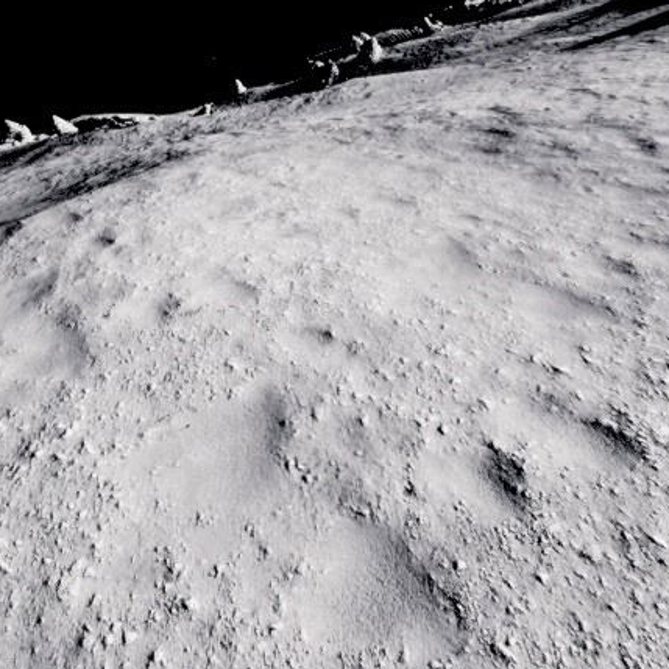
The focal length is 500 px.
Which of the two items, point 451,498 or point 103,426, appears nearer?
point 451,498

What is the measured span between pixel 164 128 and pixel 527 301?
32426mm

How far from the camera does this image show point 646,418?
4.61m

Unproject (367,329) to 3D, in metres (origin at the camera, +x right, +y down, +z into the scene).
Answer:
(0.35, -0.06, 5.73)

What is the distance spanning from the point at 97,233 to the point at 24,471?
4.84 m

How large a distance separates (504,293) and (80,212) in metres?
7.25

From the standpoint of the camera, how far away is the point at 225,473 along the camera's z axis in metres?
4.21

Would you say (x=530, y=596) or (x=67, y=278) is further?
(x=67, y=278)

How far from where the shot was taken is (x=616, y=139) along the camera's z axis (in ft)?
38.4

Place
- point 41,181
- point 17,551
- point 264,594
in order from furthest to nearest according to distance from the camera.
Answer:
1. point 41,181
2. point 17,551
3. point 264,594

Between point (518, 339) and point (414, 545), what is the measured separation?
276 cm

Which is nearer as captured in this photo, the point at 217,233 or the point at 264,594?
the point at 264,594

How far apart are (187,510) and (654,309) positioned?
18.0 feet

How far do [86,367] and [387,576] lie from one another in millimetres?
3792

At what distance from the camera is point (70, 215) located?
8.50 m

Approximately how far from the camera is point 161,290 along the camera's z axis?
6.49m

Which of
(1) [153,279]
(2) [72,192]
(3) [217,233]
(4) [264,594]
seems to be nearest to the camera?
(4) [264,594]

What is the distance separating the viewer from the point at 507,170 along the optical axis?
1057 centimetres

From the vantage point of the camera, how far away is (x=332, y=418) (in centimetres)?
468

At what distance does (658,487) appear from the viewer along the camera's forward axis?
4.07 metres

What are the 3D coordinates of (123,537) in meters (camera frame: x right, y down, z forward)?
(-1.62, 1.55, 3.76)

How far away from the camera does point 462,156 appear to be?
11.9m

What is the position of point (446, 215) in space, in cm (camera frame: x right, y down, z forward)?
(186, -201, 853)
